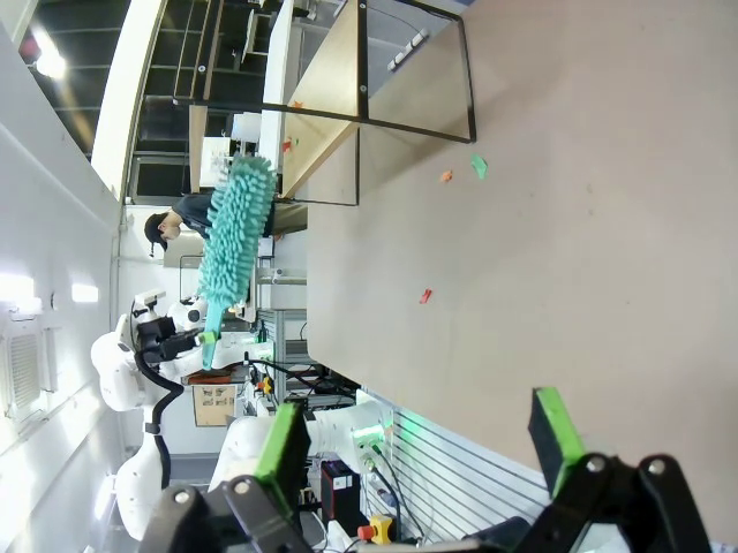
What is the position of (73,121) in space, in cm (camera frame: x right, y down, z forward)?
(-412.2, -226.3, 435.5)

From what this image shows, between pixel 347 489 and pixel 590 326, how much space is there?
212.9 cm

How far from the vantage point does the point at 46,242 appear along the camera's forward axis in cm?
284.0

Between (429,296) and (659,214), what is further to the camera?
(429,296)

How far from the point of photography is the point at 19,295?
7.411ft

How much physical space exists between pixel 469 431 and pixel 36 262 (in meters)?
3.633

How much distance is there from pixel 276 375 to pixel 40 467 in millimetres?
2285

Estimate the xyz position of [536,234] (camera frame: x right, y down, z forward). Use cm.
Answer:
(17.3, -5.2, 40.3)

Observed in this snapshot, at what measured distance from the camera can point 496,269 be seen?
46.4cm

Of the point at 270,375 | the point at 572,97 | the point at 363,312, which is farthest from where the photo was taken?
the point at 270,375

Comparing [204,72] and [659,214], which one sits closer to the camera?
[659,214]

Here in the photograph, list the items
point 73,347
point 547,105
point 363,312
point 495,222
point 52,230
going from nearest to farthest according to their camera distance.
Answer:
point 547,105
point 495,222
point 363,312
point 52,230
point 73,347

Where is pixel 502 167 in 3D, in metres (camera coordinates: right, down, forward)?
(0.154, -0.136, 0.451)

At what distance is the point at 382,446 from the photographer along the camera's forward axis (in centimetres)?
100.5

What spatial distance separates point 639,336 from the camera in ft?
0.945

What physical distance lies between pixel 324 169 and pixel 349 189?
0.218 metres

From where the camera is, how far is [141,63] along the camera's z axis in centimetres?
459.4

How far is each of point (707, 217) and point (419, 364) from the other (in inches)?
18.33

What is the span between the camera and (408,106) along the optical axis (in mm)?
658

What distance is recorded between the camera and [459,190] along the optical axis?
1.746ft

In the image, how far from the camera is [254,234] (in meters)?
0.686

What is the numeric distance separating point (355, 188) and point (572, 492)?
0.842 m

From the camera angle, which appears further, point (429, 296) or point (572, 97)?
point (429, 296)
